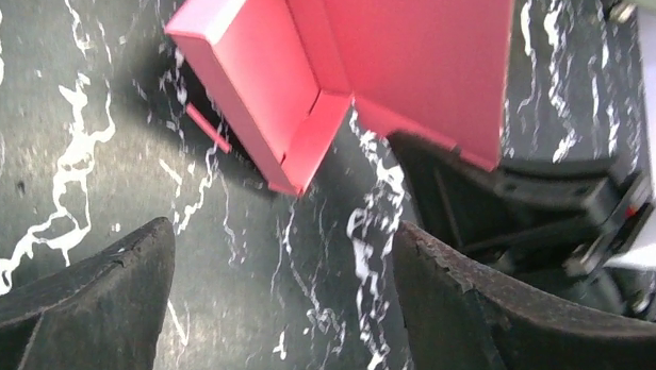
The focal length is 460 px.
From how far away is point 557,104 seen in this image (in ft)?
1.693

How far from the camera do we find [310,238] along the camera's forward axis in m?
0.305

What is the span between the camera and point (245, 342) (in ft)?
0.891

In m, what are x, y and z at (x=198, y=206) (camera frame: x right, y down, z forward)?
(-0.074, 0.012, 0.259)

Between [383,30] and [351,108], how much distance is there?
0.353 ft

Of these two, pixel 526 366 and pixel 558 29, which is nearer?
pixel 526 366

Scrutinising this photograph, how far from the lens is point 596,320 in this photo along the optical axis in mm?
75

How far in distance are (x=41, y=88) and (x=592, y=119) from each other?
573 millimetres

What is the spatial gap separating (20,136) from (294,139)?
15.1 centimetres

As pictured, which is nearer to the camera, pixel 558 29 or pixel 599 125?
pixel 558 29

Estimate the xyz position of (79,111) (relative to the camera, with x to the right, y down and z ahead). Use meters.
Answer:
(-0.126, -0.038, 0.222)

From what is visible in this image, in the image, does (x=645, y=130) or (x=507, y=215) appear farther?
(x=645, y=130)

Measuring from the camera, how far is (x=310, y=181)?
280 mm

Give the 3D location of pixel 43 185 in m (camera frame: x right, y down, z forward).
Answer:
(-0.138, 0.000, 0.211)

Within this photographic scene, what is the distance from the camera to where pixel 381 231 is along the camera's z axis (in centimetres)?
34.5

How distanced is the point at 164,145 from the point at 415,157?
0.145 meters

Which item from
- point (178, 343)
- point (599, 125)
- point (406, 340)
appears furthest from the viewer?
point (599, 125)

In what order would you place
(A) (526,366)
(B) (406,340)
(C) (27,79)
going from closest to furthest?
(A) (526,366) < (C) (27,79) < (B) (406,340)

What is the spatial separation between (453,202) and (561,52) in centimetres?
36.2

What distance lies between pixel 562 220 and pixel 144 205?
0.206m

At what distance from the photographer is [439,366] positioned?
0.348 ft

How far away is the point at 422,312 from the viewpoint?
4.68 inches

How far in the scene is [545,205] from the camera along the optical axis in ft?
0.722
